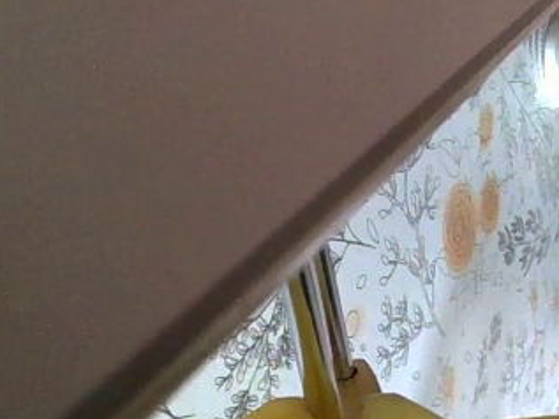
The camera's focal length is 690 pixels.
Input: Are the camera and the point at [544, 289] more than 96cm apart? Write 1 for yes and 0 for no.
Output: 0
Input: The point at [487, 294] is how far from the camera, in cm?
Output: 32.9cm.
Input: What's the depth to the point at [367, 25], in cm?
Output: 7.2cm.
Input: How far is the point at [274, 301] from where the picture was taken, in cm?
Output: 18.2cm.
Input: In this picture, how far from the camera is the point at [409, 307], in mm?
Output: 254mm.
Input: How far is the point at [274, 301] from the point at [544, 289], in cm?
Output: 29.0cm.
